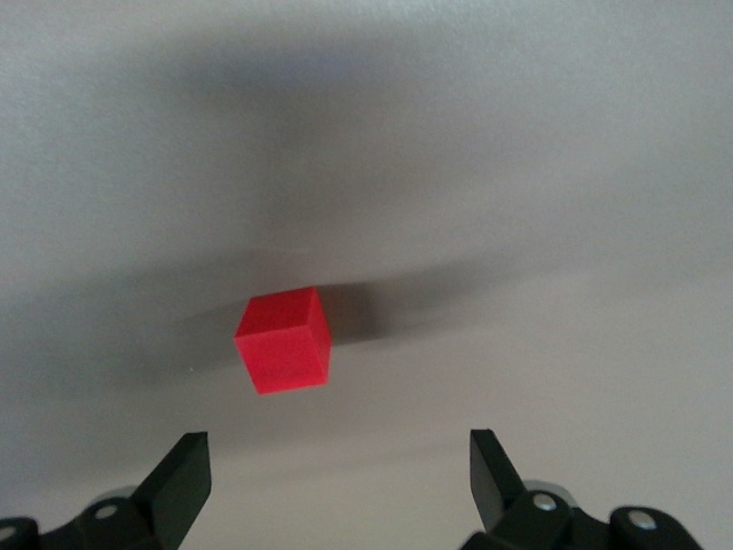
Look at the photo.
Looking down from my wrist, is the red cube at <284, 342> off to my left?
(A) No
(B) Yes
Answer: B
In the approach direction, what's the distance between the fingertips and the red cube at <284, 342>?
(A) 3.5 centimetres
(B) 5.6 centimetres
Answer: A
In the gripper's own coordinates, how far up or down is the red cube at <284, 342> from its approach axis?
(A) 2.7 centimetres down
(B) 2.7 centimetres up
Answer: B
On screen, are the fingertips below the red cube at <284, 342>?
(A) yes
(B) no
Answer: A
